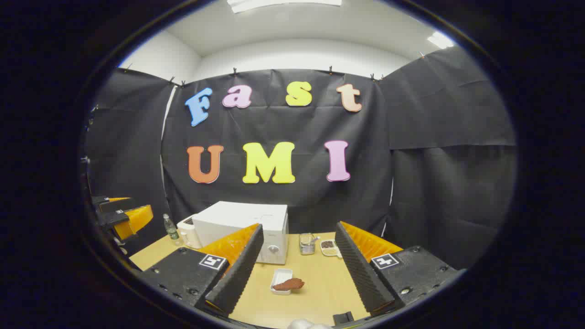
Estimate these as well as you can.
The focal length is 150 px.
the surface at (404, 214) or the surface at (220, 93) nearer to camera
The nearer one is the surface at (404, 214).
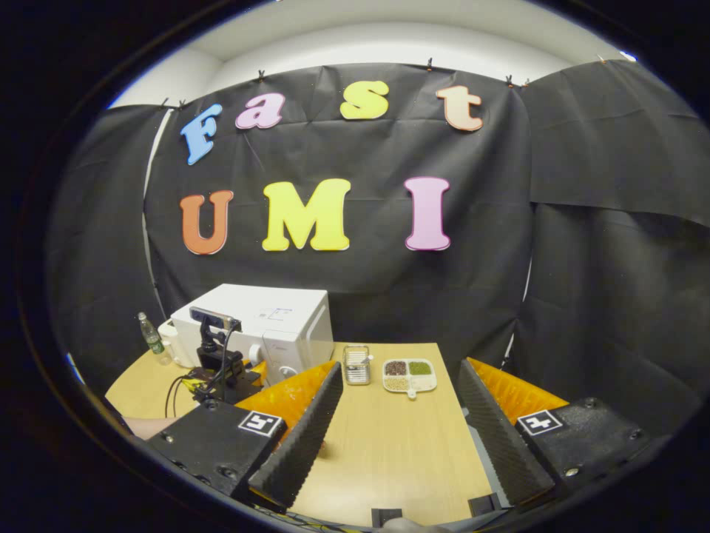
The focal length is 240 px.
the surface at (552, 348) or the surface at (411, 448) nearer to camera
The nearer one is the surface at (411, 448).
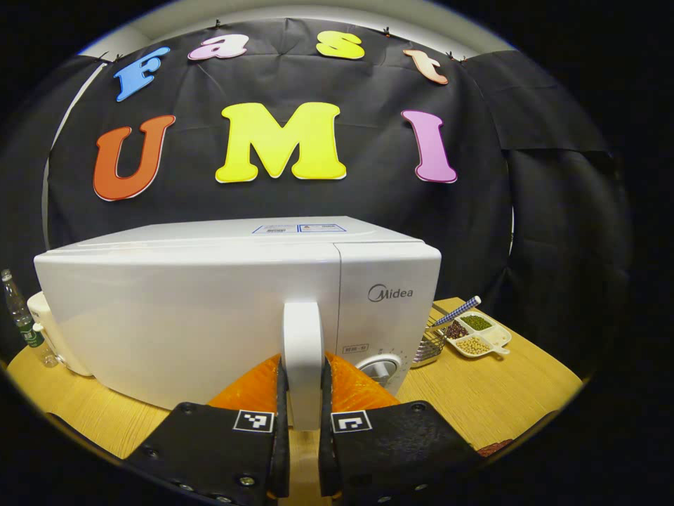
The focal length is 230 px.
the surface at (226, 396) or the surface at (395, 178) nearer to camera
The nearer one is the surface at (226, 396).
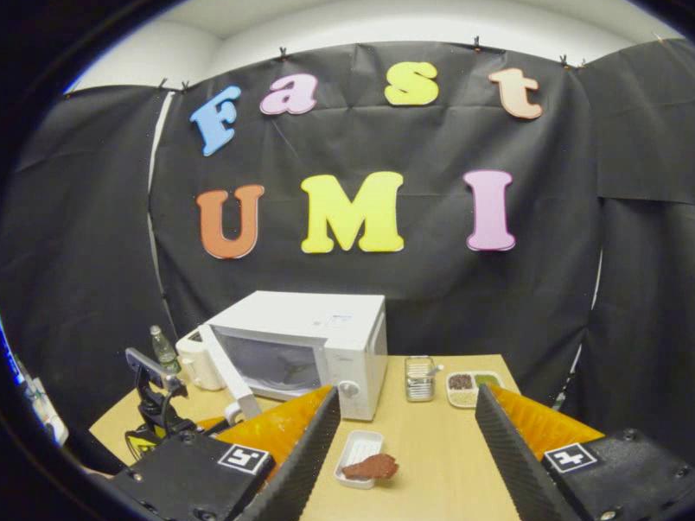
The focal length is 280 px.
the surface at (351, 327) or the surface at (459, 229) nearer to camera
The nearer one is the surface at (351, 327).
